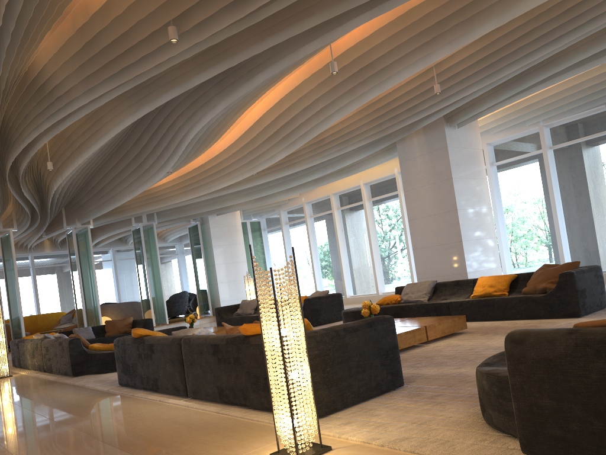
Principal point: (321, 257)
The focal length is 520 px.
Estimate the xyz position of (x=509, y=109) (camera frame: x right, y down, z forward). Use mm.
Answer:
(4017, -3159, 11176)

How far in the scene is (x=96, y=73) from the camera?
6.16 m

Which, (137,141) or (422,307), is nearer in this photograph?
(422,307)

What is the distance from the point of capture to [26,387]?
297 inches

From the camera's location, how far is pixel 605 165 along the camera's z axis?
10616 millimetres

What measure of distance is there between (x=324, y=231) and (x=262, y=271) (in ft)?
47.1

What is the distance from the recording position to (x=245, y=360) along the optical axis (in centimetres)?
405

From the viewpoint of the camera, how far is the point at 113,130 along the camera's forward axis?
787 cm

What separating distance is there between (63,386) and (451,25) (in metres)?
6.80

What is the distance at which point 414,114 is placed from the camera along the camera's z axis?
9.48 m

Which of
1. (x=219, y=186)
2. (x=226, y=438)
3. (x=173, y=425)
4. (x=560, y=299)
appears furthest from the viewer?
(x=219, y=186)

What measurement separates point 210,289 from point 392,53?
1242 cm

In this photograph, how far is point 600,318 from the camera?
20.0 feet

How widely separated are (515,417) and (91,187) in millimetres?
12473

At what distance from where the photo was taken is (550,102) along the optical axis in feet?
35.2

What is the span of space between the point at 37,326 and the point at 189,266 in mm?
7775

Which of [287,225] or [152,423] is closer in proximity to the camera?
[152,423]

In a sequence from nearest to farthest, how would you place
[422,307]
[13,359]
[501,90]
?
[422,307] → [501,90] → [13,359]

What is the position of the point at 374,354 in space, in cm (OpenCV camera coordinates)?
(39, 72, 389)

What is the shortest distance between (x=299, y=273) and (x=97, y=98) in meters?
12.2

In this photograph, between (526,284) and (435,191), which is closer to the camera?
(526,284)

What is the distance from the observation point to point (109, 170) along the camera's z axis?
11.9 metres

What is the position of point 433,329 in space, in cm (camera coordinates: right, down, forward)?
(131, 83, 610)
